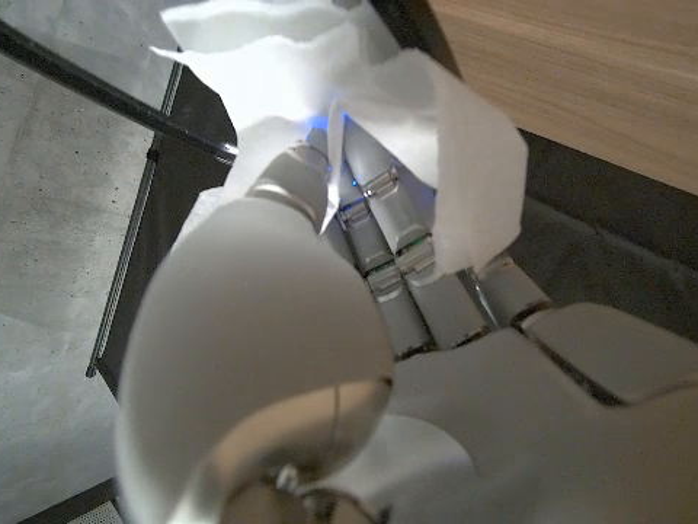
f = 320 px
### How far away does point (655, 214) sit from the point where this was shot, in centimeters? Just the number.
32.4

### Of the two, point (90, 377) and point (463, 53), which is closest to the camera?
point (463, 53)

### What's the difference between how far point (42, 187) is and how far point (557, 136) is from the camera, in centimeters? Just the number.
27.3

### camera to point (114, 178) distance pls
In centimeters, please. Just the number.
70.1

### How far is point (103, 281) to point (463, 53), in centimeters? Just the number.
86.3

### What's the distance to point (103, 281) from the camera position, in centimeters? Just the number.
79.2

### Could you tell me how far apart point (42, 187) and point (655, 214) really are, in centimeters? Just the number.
93.4

